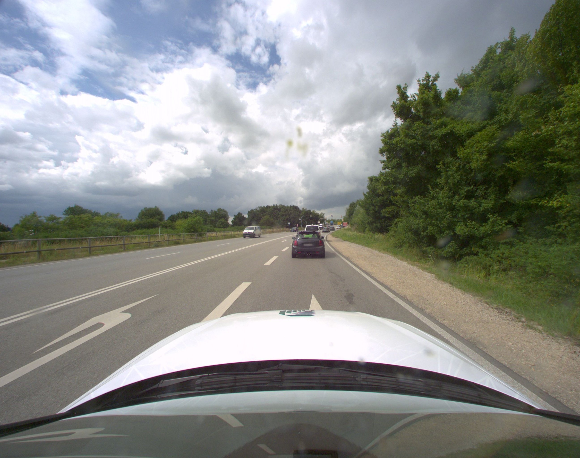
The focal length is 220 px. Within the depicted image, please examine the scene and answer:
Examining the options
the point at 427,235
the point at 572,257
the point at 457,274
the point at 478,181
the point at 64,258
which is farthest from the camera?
the point at 64,258

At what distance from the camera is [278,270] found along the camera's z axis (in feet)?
26.1

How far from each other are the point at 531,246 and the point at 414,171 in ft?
18.6

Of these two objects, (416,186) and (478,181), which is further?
(416,186)

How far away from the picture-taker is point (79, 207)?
47178mm

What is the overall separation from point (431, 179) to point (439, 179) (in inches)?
43.1

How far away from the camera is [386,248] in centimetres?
1615

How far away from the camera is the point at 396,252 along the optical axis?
558 inches

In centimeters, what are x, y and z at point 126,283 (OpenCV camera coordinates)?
(-491, 162, 638)

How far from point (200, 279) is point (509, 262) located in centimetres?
924

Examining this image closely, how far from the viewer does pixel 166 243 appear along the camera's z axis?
21781mm

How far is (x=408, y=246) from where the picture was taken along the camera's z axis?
14488 mm

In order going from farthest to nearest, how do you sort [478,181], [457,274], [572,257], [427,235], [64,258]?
[64,258]
[427,235]
[478,181]
[457,274]
[572,257]

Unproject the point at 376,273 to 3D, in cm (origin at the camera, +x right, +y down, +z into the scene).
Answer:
(286, 157, 754)

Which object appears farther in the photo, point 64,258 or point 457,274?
point 64,258

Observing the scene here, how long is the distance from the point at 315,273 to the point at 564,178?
772 centimetres

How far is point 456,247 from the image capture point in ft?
31.1

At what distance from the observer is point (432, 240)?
11144 millimetres

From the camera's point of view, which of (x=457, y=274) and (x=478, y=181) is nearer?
(x=457, y=274)

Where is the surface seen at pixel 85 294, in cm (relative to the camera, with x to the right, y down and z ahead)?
(-504, 158, 524)

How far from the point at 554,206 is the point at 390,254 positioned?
8313mm

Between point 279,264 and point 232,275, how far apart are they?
2.45 meters

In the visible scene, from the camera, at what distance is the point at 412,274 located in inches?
297
